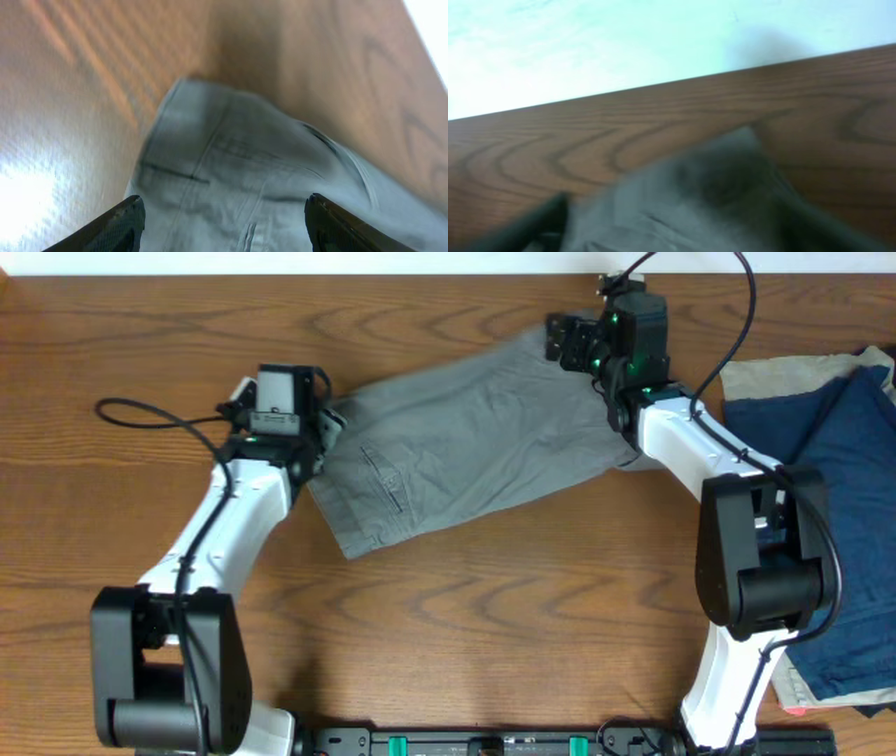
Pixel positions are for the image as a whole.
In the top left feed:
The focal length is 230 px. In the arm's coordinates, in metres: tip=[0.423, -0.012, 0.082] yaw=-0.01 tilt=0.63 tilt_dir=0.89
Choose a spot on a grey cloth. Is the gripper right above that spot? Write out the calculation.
Grey cloth: at (238, 161)
Going straight down, the gripper lands at: (176, 171)
Gap right in the picture ≈ 0.054 m
Gap up in the picture ≈ 0.006 m
Picture right, in the arm's axes = (cos(yaw), sin(yaw)) = (cos(-0.01), sin(-0.01)) = (1.000, -0.010)
Picture up, in the arm's axes = (-sin(yaw), cos(yaw)) = (0.010, 1.000)
Move = gap right × picture right + gap up × picture up = 0.054 × (1.000, -0.010) + 0.006 × (0.010, 1.000) = (0.054, 0.005) m
Goal = tip + move = (0.423, -0.012) + (0.054, 0.005) = (0.477, -0.007) m
Distance to move = √(0.054² + 0.005²) = 0.054 m
Lined up (within 0.02 m)? 0.054 ≥ 0.02, so no
